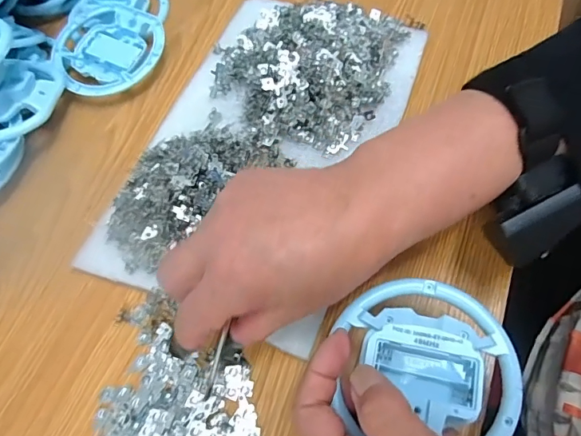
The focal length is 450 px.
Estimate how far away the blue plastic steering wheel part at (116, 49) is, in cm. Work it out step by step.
Endpoints: (53, 49), (163, 49)
True size ≈ 10.5 cm
Apparent size = 163 − 53 = 110 px
Distance = focal length × true size / apparent size = 450 × 10.5 / 110 = 43.0 cm
